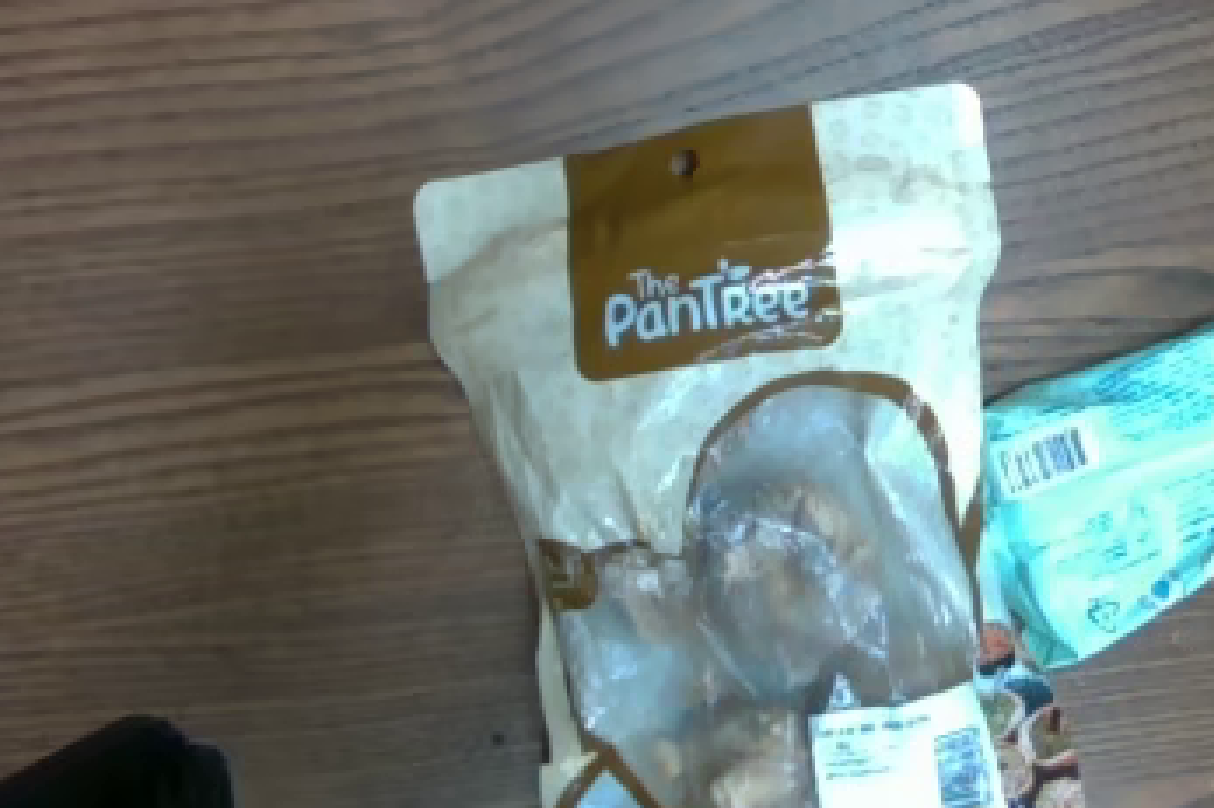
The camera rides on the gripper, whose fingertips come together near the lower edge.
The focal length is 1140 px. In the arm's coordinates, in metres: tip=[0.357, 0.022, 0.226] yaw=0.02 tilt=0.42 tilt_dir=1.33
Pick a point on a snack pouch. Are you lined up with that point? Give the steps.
Snack pouch: pixel (750, 526)
Spot straight below the gripper: (663, 479)
Offset right in the image ≈ 0.024 m
Offset up in the image ≈ -0.012 m
Image right, in the arm's axes = (cos(yaw), sin(yaw)) = (cos(0.02), sin(0.02)) = (1.000, 0.020)
Image up, in the arm's axes = (-sin(yaw), cos(yaw)) = (-0.020, 1.000)
Move = offset right × image right + offset up × image up = 0.024 × (1.000, 0.020) + (-0.012) × (-0.020, 1.000) = (0.024, -0.012) m
Target = tip + move = (0.357, 0.022) + (0.024, -0.012) = (0.381, 0.010) m
Distance to move = √(0.024² + (-0.012)²) = 0.027 m
Lined up (within 0.02 m)? 0.027 ≥ 0.02, so no
